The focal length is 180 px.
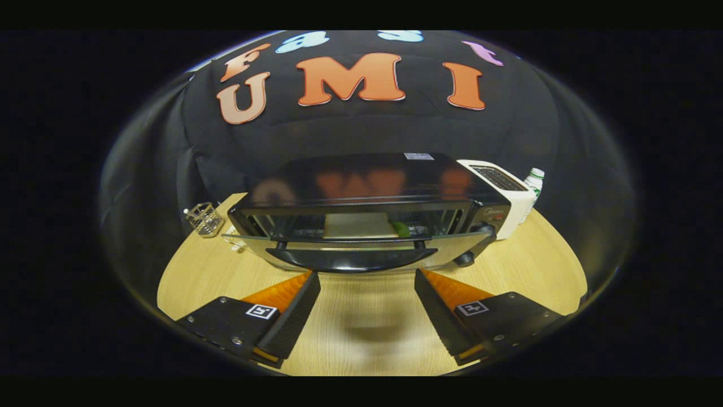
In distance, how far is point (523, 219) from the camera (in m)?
0.365

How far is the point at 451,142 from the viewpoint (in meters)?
0.589

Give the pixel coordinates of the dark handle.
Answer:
(353,259)

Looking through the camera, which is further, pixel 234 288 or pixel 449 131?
pixel 449 131

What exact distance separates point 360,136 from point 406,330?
2.108 ft

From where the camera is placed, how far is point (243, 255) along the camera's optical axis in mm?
369

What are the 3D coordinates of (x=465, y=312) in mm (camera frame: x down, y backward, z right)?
(59, -69, 50)

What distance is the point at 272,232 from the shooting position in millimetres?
276

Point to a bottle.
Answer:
(534, 182)

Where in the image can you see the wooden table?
[526, 265]

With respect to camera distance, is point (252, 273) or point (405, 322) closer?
point (405, 322)

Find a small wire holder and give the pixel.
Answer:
[204,218]

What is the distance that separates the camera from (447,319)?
0.244ft

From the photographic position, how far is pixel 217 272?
316 millimetres

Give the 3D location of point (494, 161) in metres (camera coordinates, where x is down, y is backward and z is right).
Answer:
(-0.236, -0.614, 0.537)

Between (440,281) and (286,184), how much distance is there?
0.235m

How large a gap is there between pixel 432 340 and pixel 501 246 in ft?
0.941

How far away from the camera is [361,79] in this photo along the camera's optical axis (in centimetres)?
45.2

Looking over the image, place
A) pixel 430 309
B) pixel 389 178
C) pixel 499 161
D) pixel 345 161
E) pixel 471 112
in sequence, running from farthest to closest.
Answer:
1. pixel 499 161
2. pixel 471 112
3. pixel 345 161
4. pixel 389 178
5. pixel 430 309

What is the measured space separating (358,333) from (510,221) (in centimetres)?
36.5

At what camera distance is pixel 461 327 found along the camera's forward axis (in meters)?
0.061

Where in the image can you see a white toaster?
(502,190)
